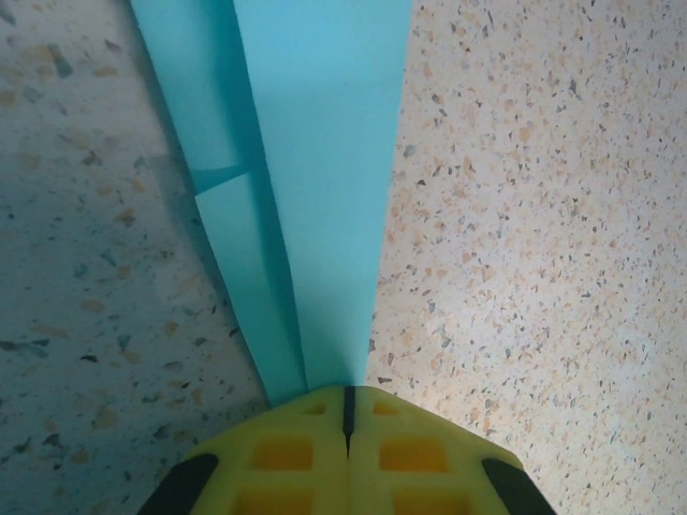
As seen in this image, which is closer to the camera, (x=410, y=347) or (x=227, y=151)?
(x=227, y=151)

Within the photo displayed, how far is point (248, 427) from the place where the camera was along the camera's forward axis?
2.80 inches

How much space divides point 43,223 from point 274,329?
4.2 centimetres

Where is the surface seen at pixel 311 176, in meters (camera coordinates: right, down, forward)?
(-0.006, -0.015, 0.077)

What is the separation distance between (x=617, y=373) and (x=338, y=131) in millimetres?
151

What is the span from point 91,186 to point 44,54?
2.0 centimetres

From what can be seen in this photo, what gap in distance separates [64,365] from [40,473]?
0.059 feet

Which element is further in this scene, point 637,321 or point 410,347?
point 637,321

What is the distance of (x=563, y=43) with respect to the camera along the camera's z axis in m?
0.122

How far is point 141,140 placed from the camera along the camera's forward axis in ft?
0.227

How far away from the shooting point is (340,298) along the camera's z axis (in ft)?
0.279

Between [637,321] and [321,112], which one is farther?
[637,321]

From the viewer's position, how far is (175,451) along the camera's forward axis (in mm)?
78

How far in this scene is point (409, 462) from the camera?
71 millimetres

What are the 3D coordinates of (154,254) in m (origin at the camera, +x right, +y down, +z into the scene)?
(-0.033, 0.000, 0.072)

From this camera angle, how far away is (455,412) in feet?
0.379

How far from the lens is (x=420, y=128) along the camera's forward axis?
9.9 centimetres
